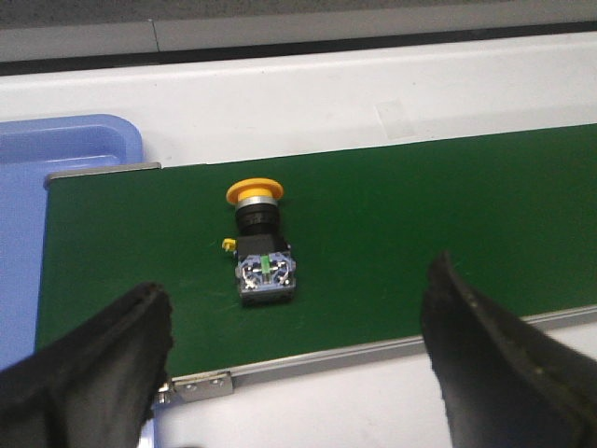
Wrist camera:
**Question:** If a marble started at the blue tray @ (38, 148) and rolled straight toward the left edge of the photo, would it cross the photo's centre line?
A) yes
B) no
**Answer:** B) no

**Question:** Pushing the blue tray @ (38, 148) leftward: does that bring it nearer the image centre?
A) no
B) yes
**Answer:** A) no

